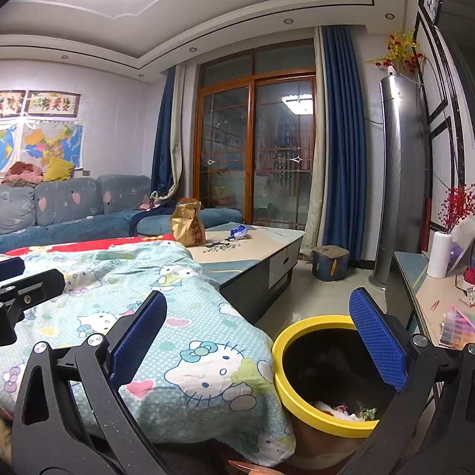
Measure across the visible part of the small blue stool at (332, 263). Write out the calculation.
Real size ≈ 31.7 cm
Edge pixels: (311, 263), (348, 263)
Size in the image = 348 - 311 = 37 px
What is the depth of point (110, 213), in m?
2.470
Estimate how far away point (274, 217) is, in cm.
267.4
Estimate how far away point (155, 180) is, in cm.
272.8
